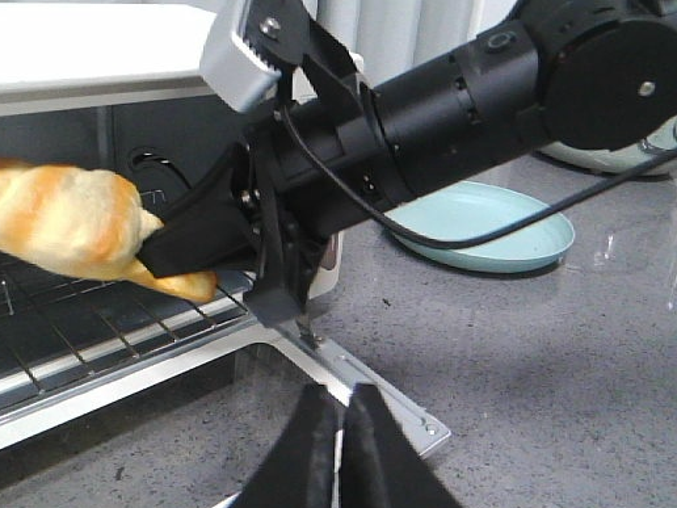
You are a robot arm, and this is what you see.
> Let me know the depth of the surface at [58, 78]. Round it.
about 0.29 m
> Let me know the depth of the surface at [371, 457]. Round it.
about 0.09 m
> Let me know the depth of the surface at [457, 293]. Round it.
about 0.56 m
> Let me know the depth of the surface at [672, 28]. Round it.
about 0.23 m
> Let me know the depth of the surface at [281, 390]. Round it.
about 0.42 m
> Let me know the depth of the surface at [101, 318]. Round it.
about 0.41 m
